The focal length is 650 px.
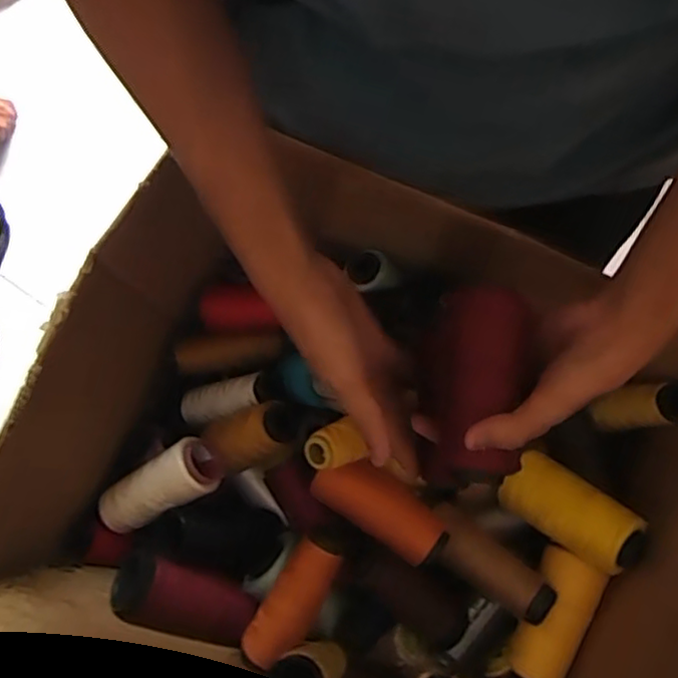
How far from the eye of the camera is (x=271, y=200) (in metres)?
0.348

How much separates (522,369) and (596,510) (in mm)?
171

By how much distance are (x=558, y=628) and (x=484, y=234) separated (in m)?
0.304

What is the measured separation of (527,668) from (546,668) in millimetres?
17

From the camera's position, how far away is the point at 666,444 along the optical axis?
0.503 meters

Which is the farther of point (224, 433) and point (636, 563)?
point (224, 433)

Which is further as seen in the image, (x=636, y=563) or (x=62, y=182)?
(x=62, y=182)

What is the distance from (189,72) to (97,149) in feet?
4.161

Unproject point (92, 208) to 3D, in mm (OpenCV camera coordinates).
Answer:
(-538, -286, 1431)

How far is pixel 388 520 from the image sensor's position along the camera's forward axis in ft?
1.646

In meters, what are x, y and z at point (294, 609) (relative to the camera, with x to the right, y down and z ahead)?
(-0.034, 0.203, 0.493)

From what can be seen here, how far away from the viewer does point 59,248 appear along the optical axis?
53.30 inches

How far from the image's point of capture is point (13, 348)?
1.202 metres

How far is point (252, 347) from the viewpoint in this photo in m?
0.589

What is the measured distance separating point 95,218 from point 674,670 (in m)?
1.346

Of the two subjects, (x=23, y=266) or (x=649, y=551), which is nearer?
(x=649, y=551)

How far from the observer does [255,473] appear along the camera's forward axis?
605 mm

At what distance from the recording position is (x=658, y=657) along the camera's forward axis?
1.382 feet

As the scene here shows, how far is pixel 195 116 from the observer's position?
1.078 ft

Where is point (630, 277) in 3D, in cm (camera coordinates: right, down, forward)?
(16.5, -3.5, 37.1)

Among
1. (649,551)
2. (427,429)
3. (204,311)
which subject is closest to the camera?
(427,429)

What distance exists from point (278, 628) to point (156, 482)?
0.482 feet

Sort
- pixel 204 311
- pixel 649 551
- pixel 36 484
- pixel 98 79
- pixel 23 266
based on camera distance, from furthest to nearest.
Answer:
1. pixel 98 79
2. pixel 23 266
3. pixel 204 311
4. pixel 36 484
5. pixel 649 551
